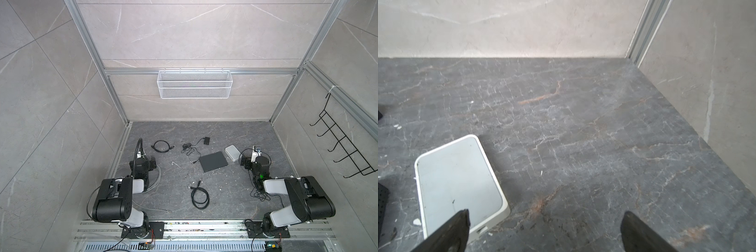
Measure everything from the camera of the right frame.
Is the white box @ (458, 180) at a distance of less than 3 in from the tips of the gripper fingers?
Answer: No
